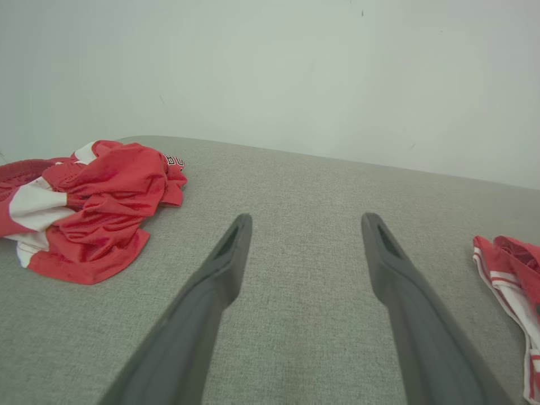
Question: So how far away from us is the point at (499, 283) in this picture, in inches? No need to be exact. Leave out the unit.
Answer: 8

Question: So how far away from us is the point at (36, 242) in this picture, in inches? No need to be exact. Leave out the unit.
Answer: 10

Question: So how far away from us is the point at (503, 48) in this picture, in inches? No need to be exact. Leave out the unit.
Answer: 20

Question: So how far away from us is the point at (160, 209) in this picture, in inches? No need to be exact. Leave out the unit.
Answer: 12

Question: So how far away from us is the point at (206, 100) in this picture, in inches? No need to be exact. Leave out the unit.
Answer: 25

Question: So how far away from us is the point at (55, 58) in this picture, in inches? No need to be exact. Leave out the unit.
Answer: 25

